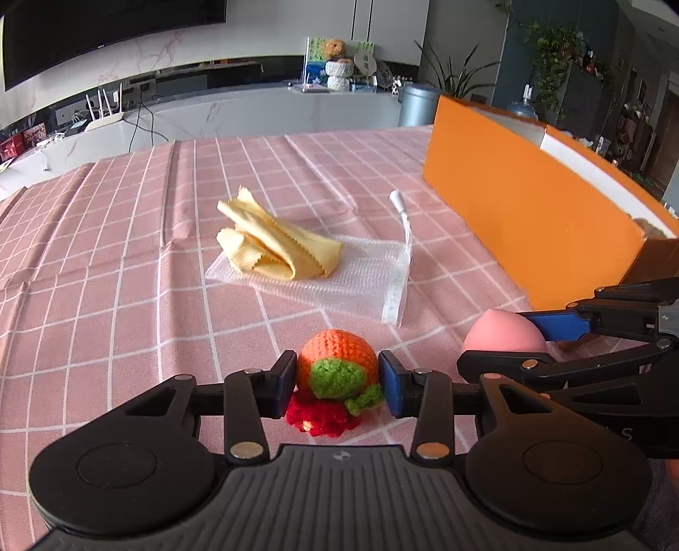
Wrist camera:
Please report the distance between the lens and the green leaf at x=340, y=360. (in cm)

12.5

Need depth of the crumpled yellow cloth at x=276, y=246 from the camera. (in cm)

21.6

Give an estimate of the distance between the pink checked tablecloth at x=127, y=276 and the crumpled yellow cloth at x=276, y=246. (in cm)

13.3

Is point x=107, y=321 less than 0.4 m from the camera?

Yes

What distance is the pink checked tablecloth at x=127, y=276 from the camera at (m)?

0.220

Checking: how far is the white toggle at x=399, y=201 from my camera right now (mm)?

242

